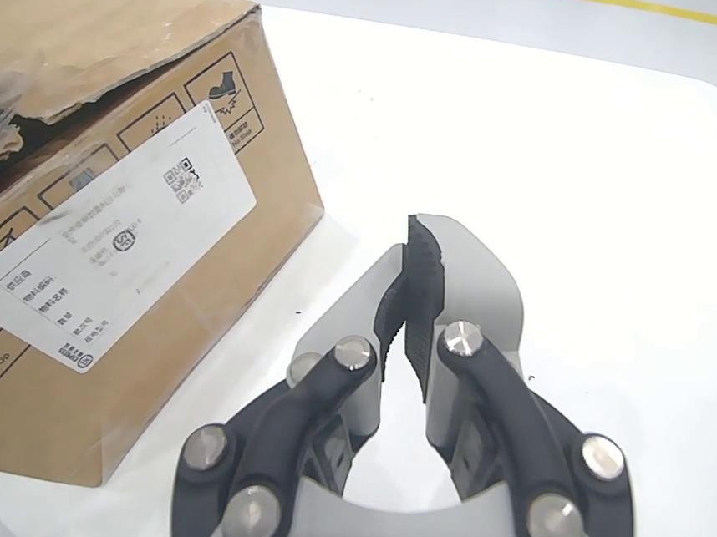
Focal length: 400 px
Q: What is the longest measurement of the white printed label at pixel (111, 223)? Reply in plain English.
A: It comes to about 0.128 meters.
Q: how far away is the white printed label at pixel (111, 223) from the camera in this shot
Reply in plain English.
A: 0.178 meters.
